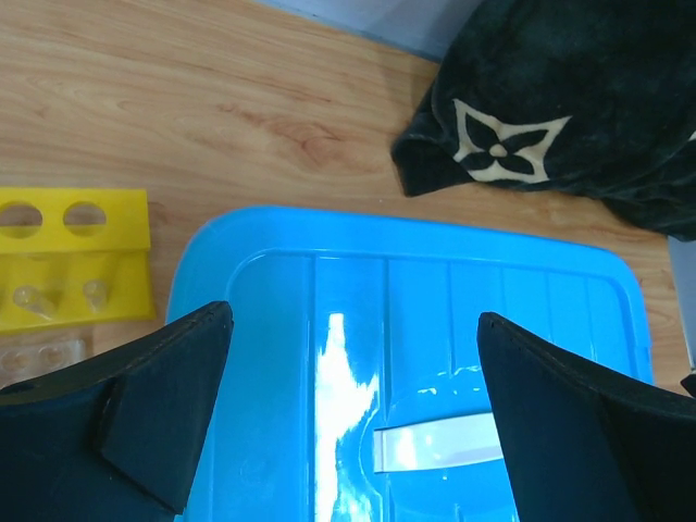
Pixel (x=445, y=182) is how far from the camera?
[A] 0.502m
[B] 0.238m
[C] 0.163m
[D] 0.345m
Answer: [A]
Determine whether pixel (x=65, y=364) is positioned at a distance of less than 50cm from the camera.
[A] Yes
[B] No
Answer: [A]
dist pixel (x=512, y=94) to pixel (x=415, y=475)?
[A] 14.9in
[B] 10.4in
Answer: [A]
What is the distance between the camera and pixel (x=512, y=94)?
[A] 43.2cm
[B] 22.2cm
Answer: [A]
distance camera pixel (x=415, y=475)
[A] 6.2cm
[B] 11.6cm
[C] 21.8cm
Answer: [C]
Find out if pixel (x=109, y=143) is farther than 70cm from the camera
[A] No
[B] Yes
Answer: [A]
